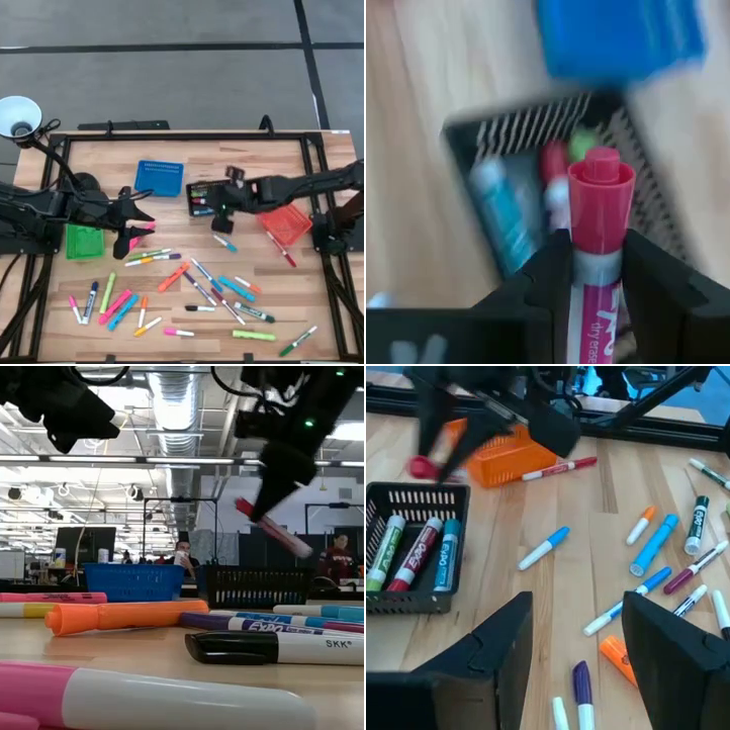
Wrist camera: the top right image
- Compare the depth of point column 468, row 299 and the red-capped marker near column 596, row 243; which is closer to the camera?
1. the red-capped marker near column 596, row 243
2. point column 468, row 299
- 1
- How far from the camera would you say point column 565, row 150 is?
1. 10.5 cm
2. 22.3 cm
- 2
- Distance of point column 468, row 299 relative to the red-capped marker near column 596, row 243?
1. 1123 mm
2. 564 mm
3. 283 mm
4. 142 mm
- 4
